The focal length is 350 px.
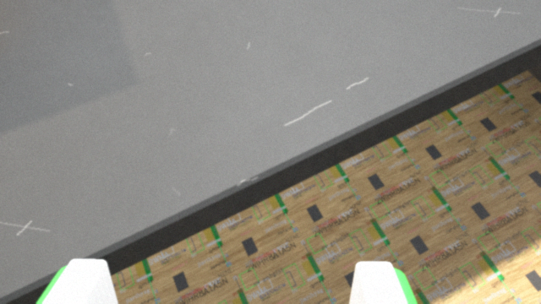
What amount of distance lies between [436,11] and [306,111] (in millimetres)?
87

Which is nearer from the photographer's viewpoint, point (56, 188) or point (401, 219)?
point (56, 188)

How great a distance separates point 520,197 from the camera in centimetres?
74.6

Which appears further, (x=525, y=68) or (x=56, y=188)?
(x=525, y=68)

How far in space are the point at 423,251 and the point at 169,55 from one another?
27.21 inches

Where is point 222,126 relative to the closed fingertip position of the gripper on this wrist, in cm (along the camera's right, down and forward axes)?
(-1.1, -5.0, 5.7)

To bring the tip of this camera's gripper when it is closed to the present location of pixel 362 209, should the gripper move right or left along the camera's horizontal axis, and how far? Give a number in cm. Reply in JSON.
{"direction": "right", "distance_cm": 20.6}

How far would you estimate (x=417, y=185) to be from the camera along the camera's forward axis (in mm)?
770

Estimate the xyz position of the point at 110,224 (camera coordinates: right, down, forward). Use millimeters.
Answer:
(-62, 28, 137)

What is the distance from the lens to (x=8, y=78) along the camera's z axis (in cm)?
17.1

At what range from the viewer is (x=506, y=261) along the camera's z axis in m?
0.693

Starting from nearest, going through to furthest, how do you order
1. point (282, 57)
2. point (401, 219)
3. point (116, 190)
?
point (116, 190) < point (282, 57) < point (401, 219)

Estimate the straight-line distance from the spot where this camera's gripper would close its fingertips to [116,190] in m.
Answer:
0.074

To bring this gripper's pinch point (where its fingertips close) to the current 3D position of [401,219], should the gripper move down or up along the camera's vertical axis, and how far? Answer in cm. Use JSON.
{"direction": "down", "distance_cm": 10.4}

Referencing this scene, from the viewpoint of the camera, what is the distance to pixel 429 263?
0.699m

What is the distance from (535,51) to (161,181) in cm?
18.4

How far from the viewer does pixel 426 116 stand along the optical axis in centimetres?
17.5

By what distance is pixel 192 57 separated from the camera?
17.1cm

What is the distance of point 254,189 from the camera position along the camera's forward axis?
0.487 feet

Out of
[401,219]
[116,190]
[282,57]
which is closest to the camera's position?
[116,190]

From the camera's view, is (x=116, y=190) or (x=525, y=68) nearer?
(x=116, y=190)

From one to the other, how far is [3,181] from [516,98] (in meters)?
1.004

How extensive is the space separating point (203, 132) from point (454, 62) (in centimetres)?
11.8

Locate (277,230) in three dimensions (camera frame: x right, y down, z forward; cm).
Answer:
(1.5, 16.7, 74.4)

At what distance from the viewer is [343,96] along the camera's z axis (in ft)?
0.512

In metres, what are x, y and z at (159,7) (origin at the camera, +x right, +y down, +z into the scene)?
(-0.059, -0.077, 0.187)

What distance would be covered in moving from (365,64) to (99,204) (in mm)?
130
